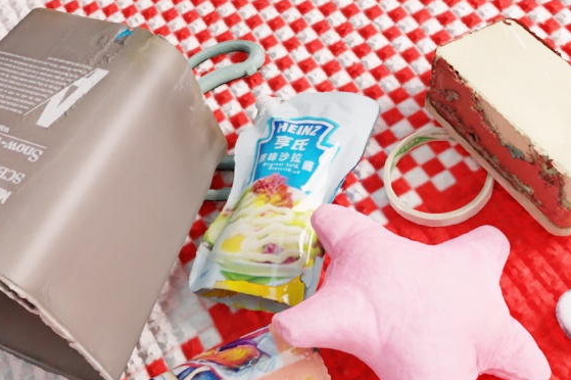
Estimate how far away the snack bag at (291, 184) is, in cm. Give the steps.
Endpoints: (320, 92), (243, 307)
Physical size ~ 17.8 cm
Apparent size = sqrt((320 - 243)**2 + (307 - 92)**2) = 228 px
Focal length ~ 940 px
Depth = focal length * physical size / apparent size = 940 * 17.8 / 228 = 73.4 cm
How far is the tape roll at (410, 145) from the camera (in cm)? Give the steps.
Endpoints: (395, 144), (472, 217)
Physical size ~ 8.3 cm
Apparent size = sqrt((472 - 395)**2 + (217 - 144)**2) = 106 px
Depth = focal length * physical size / apparent size = 940 * 8.3 / 106 = 73.6 cm
